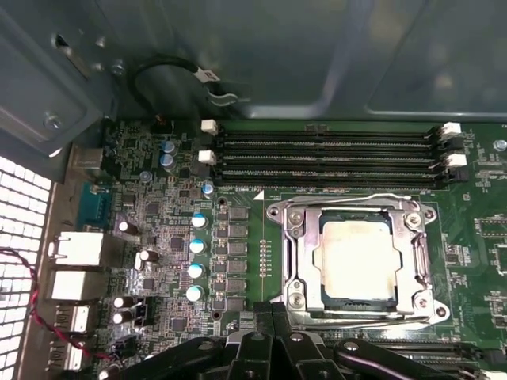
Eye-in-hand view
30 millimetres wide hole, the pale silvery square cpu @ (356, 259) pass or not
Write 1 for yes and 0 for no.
0
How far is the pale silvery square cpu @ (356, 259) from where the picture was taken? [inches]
From the viewpoint of this photo, the pale silvery square cpu @ (356, 259) is 6.9 inches away.
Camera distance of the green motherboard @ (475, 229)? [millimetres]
Looking through the camera, the green motherboard @ (475, 229) is about 187 millimetres away.
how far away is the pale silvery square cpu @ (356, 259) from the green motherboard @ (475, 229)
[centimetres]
Between the green motherboard @ (475, 229) and the pale silvery square cpu @ (356, 259), the distance is 7.8 centimetres.
